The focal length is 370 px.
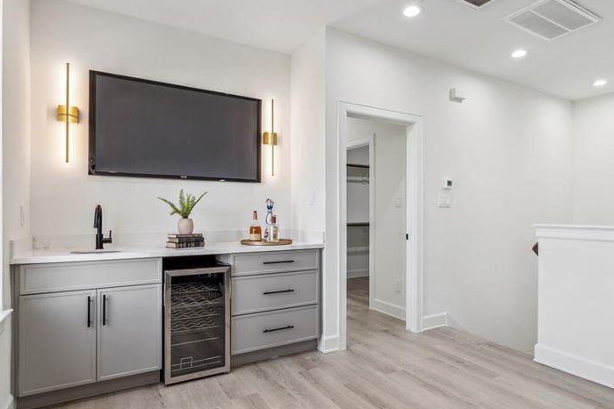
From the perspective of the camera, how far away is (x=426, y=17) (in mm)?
3074

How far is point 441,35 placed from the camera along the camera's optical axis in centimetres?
338

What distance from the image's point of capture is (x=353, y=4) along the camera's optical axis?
9.38 ft

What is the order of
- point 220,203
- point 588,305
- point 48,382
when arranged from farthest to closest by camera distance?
1. point 220,203
2. point 588,305
3. point 48,382

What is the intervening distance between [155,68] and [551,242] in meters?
3.46

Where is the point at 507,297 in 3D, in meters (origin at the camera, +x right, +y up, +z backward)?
(2.38, -1.11, -4.31)

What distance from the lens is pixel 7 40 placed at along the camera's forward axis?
2105 mm

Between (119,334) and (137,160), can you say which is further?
(137,160)

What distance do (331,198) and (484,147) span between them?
217 cm

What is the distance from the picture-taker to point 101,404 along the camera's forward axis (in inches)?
88.2

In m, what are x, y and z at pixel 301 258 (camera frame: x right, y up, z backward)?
(-0.04, -0.45, -3.07)

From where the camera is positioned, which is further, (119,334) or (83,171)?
(83,171)

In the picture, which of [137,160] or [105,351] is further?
[137,160]

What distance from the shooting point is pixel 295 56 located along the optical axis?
3.66m

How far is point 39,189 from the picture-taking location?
8.81 feet

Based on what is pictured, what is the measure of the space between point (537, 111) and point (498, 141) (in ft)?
3.27

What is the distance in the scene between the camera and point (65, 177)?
277 cm

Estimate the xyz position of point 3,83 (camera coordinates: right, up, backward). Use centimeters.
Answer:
(-159, 63, -204)

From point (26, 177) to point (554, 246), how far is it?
387 cm

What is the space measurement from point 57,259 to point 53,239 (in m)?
0.63

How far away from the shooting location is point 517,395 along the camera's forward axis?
233cm

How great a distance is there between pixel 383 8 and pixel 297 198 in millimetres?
1722

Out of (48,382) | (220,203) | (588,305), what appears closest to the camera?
(48,382)
